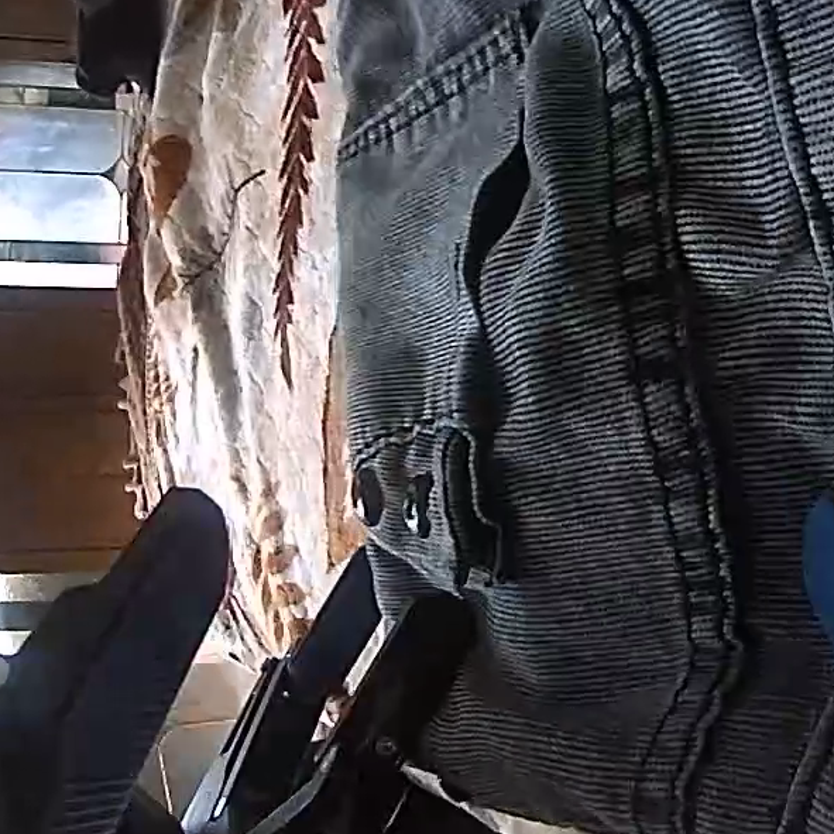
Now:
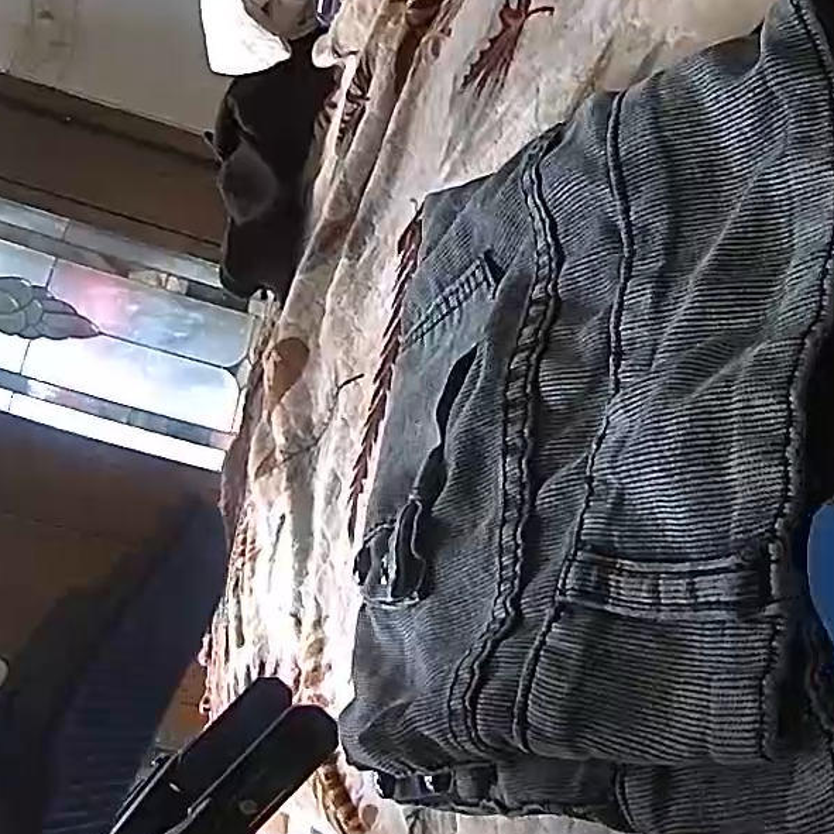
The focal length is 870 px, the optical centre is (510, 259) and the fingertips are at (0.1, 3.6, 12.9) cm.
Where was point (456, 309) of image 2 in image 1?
[455, 97]
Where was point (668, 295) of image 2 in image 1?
out of view
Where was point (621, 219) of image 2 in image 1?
out of view
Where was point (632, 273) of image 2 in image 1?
[792, 56]
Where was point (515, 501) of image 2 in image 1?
[683, 460]
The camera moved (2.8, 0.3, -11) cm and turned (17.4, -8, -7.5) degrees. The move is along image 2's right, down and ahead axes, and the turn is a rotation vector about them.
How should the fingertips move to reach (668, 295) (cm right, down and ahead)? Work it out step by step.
In image 1: out of view, so can't triangulate
Depth: about 20.2 cm
Right of the camera = (x - centre x) * depth / focal length = (668 - 510) * 20.2 / 870 = 3.7 cm
Down from the camera = (y - centre y) * depth / focal length = (295 - 259) * 20.2 / 870 = 0.8 cm
Offset = (right, down, depth) - fingertips = (3.7, 0.8, 20.2) - (0.1, 3.6, 12.9) = (3.6, -2.8, 7.3) cm
Is that point where the fingertips would close? no
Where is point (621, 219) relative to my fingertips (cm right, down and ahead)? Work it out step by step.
In image 1: out of view, so can't triangulate
Depth: about 21.9 cm
Right of the camera = (x - centre x) * depth / focal length = (621 - 510) * 21.9 / 870 = 2.8 cm
Down from the camera = (y - centre y) * depth / focal length = (219 - 259) * 21.9 / 870 = -1.0 cm
Offset = (right, down, depth) - fingertips = (2.8, -1.0, 21.9) - (0.1, 3.6, 12.9) = (2.7, -4.6, 9.0) cm
Is that point where the fingertips would close? no
